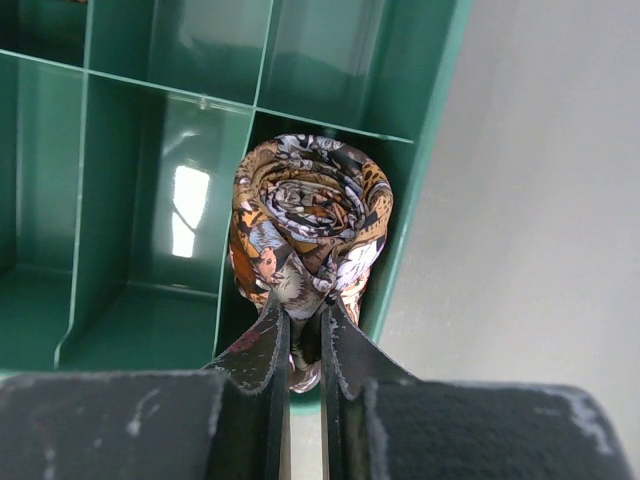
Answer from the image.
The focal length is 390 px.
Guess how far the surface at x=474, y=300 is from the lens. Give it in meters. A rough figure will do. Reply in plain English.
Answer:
From the lens, the surface at x=474, y=300 is about 0.25 m away.
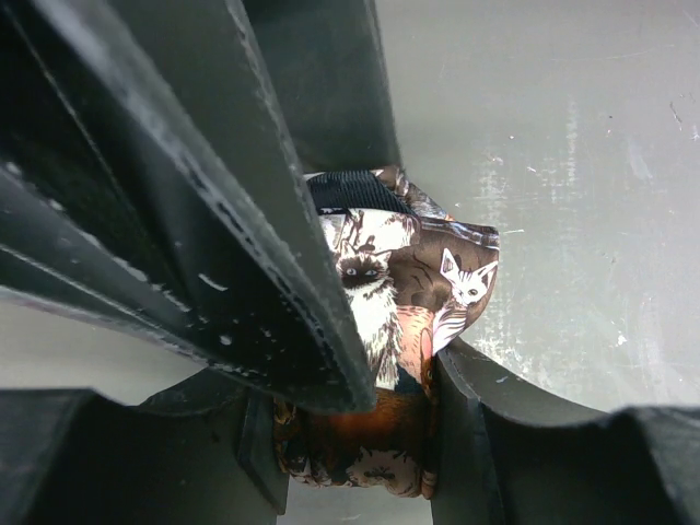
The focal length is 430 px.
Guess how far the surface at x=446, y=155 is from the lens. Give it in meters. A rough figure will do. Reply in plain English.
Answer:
From the lens, the surface at x=446, y=155 is about 0.16 m away.
